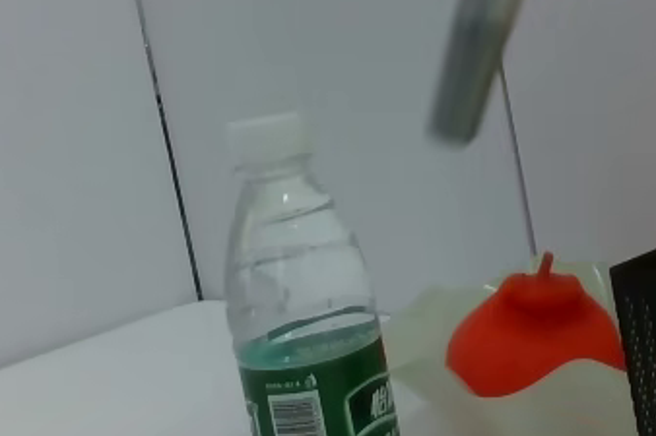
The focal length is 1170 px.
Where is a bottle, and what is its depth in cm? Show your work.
Location: (305, 324)
Edges: (237, 355), (378, 327)
Span in the image = √((378 − 237)² + (355 − 327)²) = 144 px
Physical span ≈ 5.7 cm
Depth = focal length × physical span ÷ span in the image = 1170 × 5.7 ÷ 144 = 46.3 cm
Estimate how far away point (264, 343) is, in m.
0.459
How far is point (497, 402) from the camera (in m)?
0.468
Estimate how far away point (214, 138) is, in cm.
96.3
